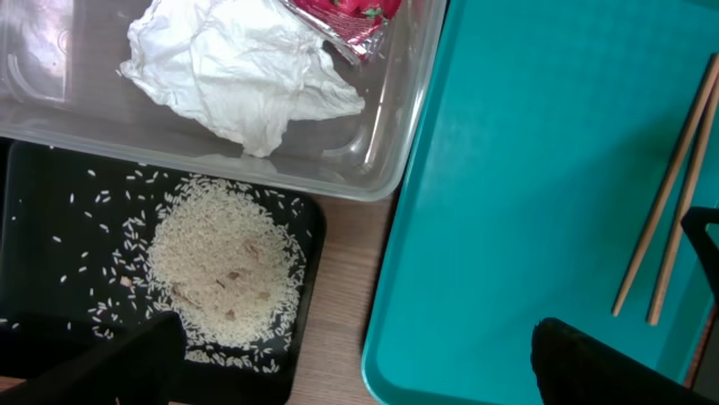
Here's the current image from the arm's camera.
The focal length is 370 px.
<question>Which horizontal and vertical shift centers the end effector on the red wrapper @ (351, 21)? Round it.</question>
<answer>left by 0.01m and up by 0.07m</answer>
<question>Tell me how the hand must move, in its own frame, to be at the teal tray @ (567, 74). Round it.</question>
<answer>right by 0.17m, up by 0.04m and forward by 0.25m</answer>
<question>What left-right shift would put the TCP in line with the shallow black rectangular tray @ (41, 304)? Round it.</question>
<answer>left by 0.27m</answer>
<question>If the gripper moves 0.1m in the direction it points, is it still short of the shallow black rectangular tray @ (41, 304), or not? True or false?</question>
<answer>true</answer>
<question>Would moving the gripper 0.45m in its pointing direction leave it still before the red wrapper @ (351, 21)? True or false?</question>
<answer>false</answer>
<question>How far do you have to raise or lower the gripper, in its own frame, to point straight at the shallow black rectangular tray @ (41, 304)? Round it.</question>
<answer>down by 0.14m</answer>
